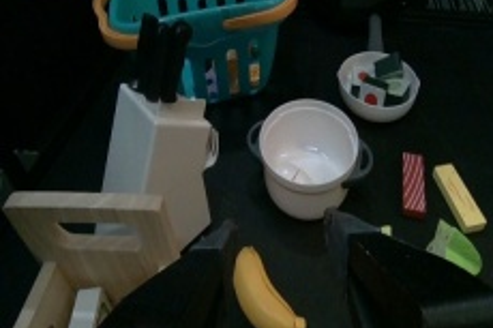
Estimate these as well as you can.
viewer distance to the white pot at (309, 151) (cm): 45.0
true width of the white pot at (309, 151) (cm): 11.7
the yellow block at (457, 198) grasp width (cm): 2.8
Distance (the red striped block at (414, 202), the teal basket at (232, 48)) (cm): 28.8
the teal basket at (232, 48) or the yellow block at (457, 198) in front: yellow block
